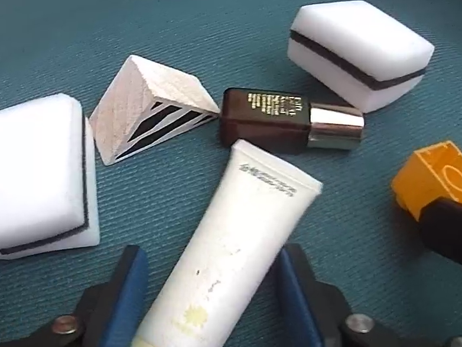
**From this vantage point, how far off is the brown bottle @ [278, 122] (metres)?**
0.139

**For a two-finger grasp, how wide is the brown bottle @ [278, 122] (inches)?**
0.9

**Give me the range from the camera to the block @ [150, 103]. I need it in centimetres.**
13.7

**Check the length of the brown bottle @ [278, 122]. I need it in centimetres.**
5.8

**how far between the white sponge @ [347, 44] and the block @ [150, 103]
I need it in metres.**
0.081

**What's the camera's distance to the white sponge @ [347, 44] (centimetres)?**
13.2

